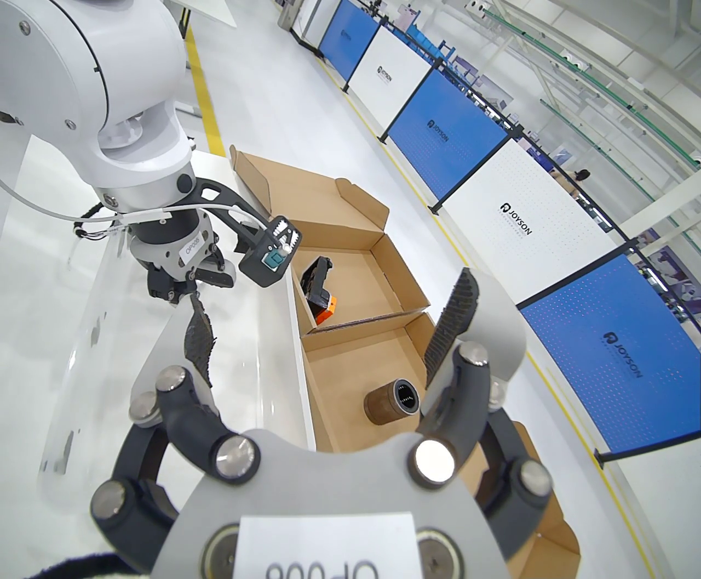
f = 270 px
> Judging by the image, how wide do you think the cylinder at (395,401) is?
Approx. 0.049 m.
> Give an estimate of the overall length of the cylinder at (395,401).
Approx. 0.083 m.
